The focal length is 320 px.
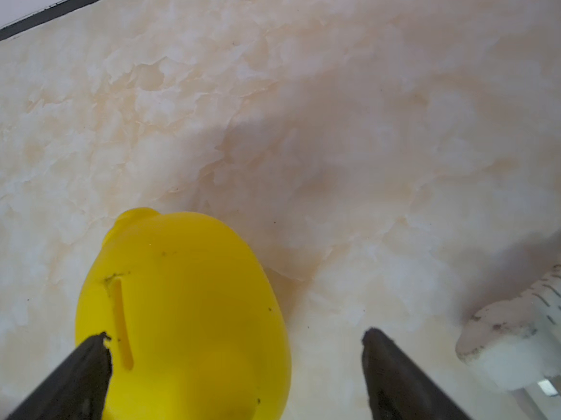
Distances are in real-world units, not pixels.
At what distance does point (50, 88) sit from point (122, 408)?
0.300 meters

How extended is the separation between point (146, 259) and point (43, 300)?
0.616 feet

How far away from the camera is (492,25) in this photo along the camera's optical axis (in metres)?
0.213

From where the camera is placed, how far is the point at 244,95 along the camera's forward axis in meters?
0.242

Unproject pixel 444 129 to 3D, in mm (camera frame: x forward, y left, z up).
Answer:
(211, -98, 48)

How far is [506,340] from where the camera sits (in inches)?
6.46

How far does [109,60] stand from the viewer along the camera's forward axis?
275 millimetres

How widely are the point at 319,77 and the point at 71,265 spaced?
9.54 inches

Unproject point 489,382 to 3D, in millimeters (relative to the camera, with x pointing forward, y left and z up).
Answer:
(174, -93, -71)

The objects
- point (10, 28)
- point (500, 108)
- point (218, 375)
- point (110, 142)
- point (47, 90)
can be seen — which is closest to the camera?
point (218, 375)

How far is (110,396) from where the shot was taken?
12.5cm

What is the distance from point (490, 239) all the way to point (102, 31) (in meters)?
0.349

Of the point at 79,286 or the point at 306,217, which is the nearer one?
the point at 306,217

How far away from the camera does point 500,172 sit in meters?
0.203

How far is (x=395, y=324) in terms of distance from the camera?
0.204m

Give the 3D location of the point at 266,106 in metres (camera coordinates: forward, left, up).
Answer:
(0.237, 0.012, 0.074)

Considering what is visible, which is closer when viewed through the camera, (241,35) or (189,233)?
(189,233)

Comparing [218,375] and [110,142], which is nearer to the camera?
[218,375]

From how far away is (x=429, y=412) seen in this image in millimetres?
75

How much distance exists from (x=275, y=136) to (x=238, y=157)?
0.031 m

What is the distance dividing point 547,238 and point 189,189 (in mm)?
215

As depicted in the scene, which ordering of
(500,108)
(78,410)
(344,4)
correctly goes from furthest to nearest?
1. (344,4)
2. (500,108)
3. (78,410)

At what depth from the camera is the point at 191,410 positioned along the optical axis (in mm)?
115
